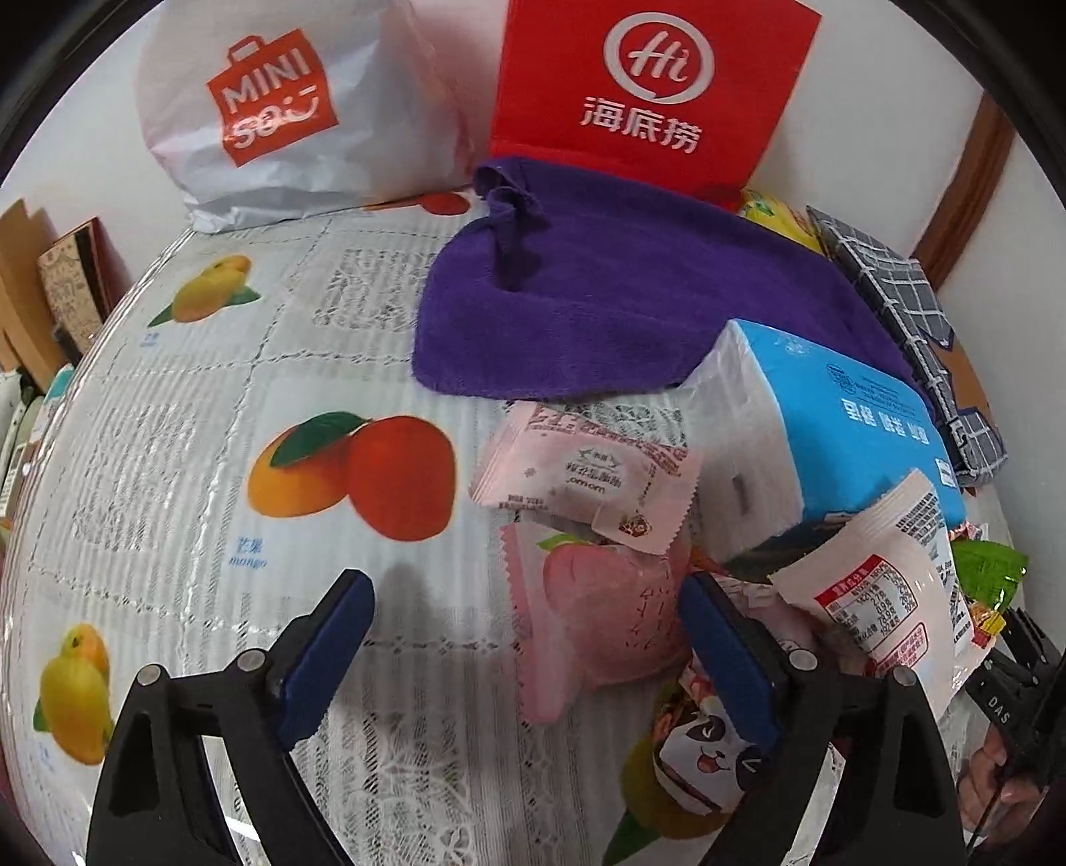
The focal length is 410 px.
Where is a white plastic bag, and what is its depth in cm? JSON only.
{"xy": [305, 148], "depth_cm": 18.7}
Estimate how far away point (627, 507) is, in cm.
13.2
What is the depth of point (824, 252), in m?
0.317
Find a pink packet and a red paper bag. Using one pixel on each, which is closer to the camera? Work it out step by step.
Pink packet: at (553, 461), depth ≈ 13.9 cm
Red paper bag: at (627, 118), depth ≈ 22.6 cm
Comparison: 13.9 < 22.6
Answer: pink packet
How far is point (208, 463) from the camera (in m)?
0.133
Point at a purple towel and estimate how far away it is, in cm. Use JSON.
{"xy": [590, 281], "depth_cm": 22.6}
